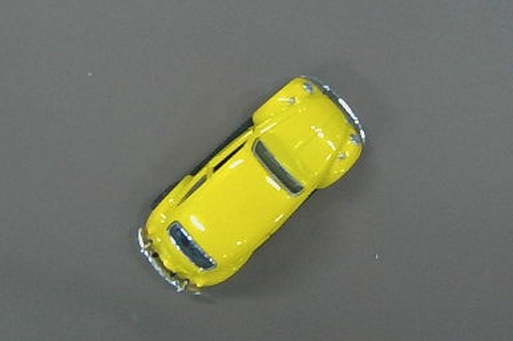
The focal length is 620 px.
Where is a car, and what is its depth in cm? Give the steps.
Position in the image: (302, 138)
Edges: (217, 149), (284, 223)
Size in the image = √((284 − 217)² + (223 − 149)²) = 100 px
Real size ≈ 4.5 cm
Distance from the camera = focal length × real size / size in the image = 620 × 4.5 / 100 = 27.9 cm
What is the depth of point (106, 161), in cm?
29.4
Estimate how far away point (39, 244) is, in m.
0.296
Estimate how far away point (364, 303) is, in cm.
30.2
